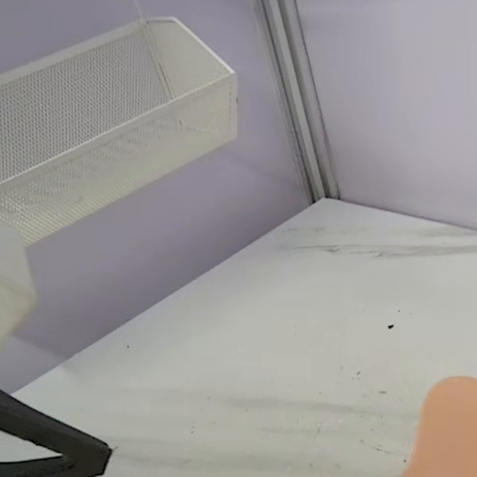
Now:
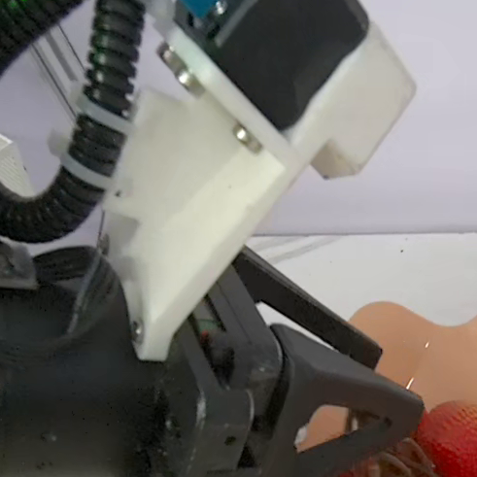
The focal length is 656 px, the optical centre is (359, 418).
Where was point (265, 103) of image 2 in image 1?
moved
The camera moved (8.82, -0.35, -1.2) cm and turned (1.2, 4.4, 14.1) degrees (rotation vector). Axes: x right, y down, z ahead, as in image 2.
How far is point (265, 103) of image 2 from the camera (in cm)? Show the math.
Match in image 1: it moved, so can't triangulate
Depth by eye ≈ 14.4 cm
